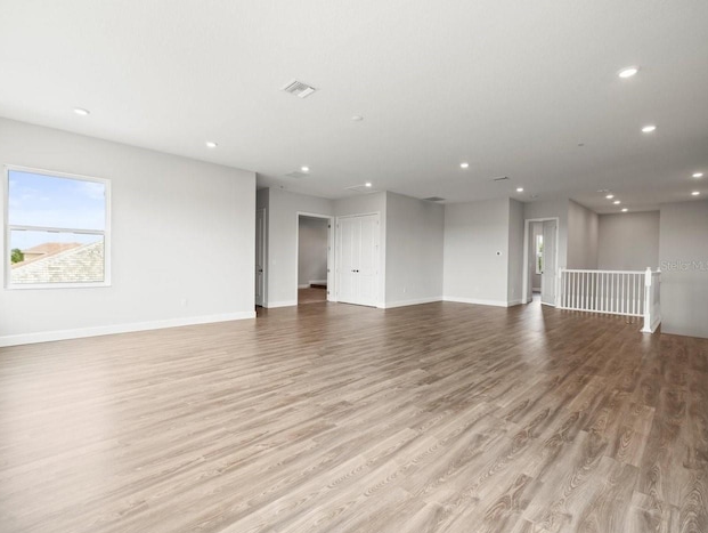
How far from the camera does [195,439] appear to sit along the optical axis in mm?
2298

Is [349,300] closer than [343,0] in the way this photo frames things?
No

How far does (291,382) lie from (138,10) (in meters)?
3.22

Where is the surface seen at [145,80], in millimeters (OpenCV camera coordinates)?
(-2067, -1839, 3409)

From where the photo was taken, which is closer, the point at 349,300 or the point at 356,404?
the point at 356,404

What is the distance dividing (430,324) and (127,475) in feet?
17.7

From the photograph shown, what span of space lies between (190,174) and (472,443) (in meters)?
6.00

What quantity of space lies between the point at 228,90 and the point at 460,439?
3.83m

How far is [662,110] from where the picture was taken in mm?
3915

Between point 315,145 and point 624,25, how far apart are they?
3.75 m

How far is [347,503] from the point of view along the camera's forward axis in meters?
1.71

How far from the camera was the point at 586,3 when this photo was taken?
7.64 feet

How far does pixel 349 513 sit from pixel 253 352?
310 centimetres

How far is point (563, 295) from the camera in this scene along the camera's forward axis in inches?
353

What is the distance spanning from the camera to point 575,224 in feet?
32.8

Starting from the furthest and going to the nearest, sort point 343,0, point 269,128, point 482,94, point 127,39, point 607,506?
point 269,128, point 482,94, point 127,39, point 343,0, point 607,506

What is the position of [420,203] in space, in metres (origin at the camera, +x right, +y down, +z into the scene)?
(1.85, -1.76, 9.79)

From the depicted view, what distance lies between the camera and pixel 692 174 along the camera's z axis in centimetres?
673

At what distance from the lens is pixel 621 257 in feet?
42.1

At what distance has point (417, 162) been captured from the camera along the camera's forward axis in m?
6.15

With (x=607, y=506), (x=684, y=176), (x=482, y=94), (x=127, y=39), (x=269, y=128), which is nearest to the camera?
(x=607, y=506)

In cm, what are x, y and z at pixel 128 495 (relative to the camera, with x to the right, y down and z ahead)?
(-114, 115, 174)

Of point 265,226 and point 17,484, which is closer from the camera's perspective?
point 17,484
